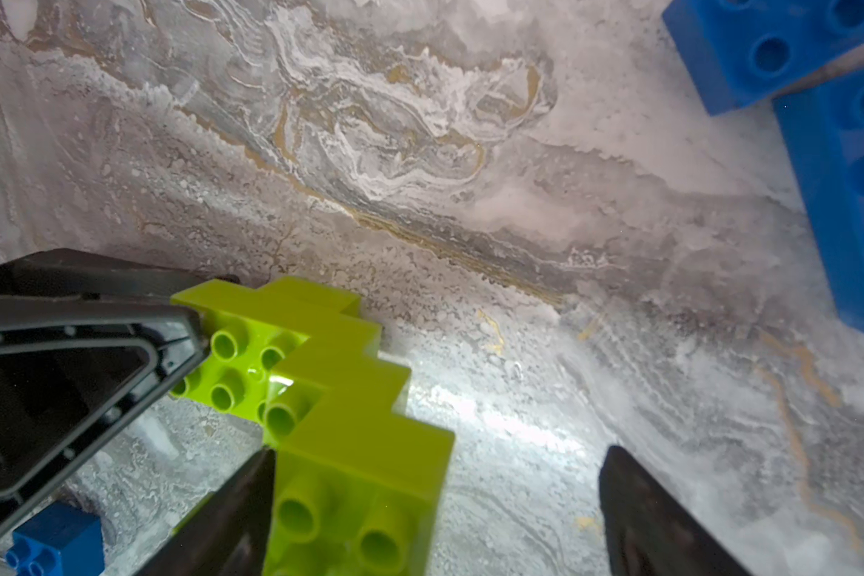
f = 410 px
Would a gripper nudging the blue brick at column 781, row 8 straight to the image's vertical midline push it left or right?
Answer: left
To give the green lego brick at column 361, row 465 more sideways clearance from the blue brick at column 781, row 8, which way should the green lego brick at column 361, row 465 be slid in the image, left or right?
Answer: left
